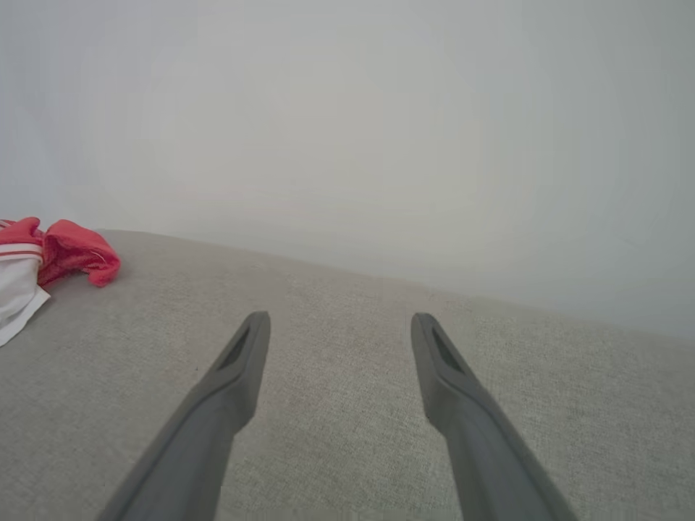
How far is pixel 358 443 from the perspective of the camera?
0.186m

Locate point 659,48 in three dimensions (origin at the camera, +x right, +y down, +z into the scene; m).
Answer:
(0.266, -0.181, 0.299)

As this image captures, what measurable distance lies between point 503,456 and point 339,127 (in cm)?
43.5

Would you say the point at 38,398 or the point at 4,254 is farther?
the point at 4,254

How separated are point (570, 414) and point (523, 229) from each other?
0.268 m

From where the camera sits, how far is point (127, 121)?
1.921 feet

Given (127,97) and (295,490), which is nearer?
(295,490)

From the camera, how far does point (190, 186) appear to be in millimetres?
600

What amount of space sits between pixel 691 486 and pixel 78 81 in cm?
85.4

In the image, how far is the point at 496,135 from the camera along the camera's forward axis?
0.385 meters

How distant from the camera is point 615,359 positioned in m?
0.236

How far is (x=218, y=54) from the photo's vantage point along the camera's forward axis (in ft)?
1.511

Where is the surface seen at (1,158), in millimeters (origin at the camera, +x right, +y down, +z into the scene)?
(-728, -216, 709)

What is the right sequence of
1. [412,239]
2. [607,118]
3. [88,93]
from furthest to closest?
[88,93] → [412,239] → [607,118]

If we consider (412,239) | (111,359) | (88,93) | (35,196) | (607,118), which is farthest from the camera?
(35,196)

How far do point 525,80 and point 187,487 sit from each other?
41.4 centimetres

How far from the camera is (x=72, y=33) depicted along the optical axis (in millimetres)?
535

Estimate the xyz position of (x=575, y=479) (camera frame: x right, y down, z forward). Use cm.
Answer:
(10.7, 10.2, 16.7)

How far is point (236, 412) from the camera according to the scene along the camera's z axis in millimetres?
80

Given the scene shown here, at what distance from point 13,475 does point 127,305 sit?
0.156 metres

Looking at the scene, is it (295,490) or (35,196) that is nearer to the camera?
(295,490)

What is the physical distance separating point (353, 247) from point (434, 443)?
36.1cm

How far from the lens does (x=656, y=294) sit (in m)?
0.398
